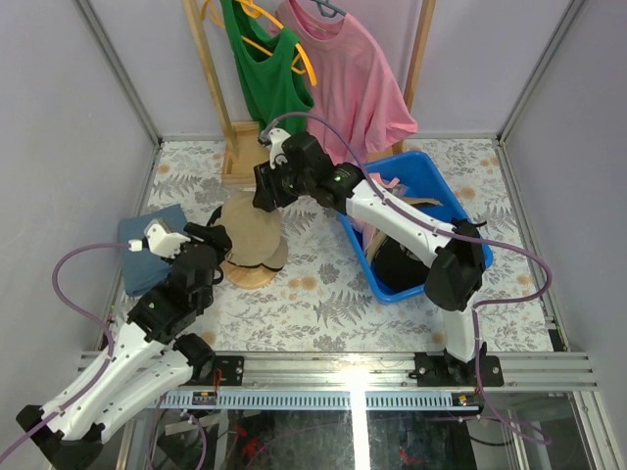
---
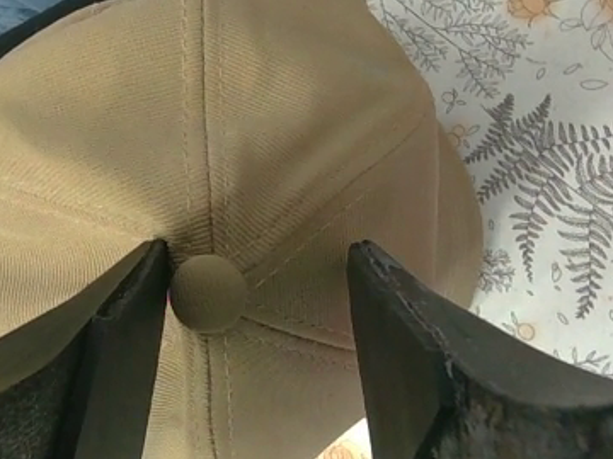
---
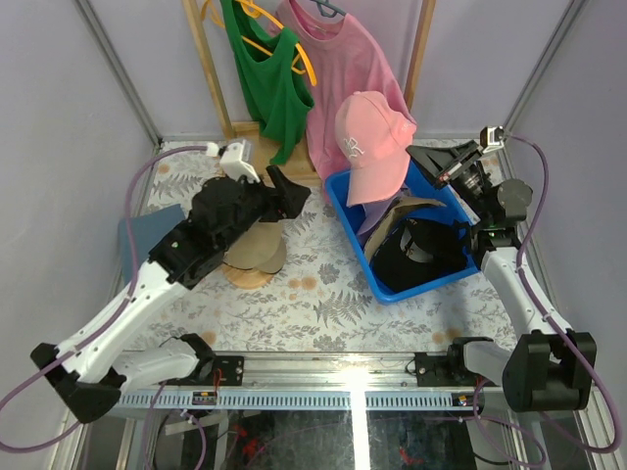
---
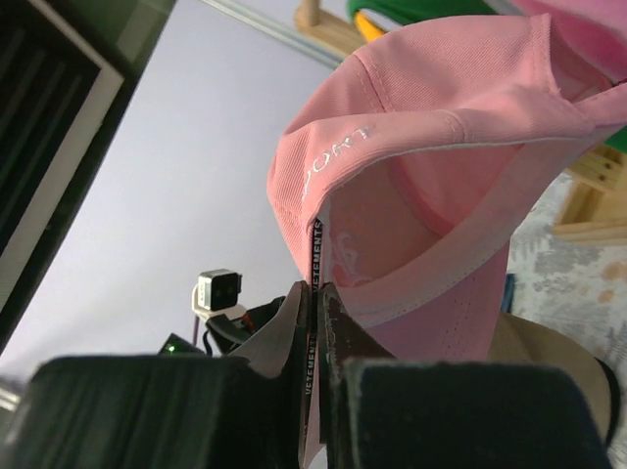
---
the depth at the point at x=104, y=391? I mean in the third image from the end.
It's about 3.5in away.
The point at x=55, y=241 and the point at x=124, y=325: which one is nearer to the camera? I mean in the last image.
The point at x=124, y=325 is nearer the lens.
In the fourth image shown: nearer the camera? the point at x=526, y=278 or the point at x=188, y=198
The nearer one is the point at x=526, y=278.
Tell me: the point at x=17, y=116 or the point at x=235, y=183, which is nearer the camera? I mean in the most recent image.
The point at x=235, y=183 is in front.
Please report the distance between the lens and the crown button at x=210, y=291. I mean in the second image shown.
Around 5.7in.
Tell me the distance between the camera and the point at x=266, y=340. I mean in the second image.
6.2in.
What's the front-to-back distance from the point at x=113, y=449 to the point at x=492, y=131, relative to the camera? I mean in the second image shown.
Roughly 10.4in.
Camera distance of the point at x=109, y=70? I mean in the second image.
About 6.3in.
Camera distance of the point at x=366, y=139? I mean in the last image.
Somewhere near 5.8in.
